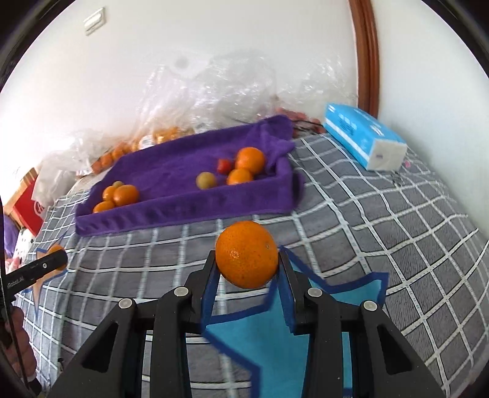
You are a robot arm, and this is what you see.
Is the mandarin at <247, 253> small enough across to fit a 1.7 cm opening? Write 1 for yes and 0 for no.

0

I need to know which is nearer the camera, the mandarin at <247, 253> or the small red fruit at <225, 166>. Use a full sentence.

Between the mandarin at <247, 253> and the small red fruit at <225, 166>, the one that comes first in depth is the mandarin.

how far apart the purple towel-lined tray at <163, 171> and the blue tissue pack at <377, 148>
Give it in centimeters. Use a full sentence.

The estimated distance from the blue tissue pack at <377, 148> to the purple towel-lined tray at <163, 171> is 35.4 cm.

